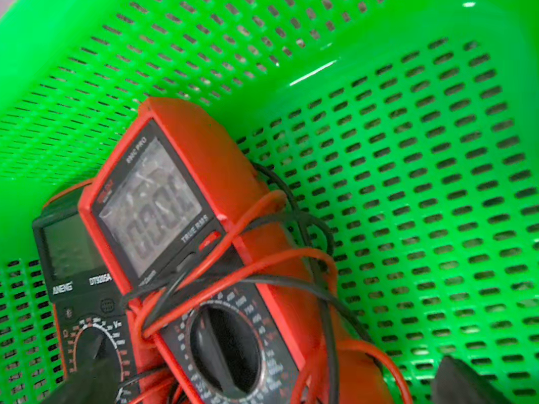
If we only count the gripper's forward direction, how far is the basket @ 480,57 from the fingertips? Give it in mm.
84 mm
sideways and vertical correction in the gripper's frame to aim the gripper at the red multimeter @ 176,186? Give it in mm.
Left 42 mm and up 22 mm
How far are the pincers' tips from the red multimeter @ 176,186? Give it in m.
0.083 m
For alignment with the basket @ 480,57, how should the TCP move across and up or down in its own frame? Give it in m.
Right 0.084 m and up 0.070 m
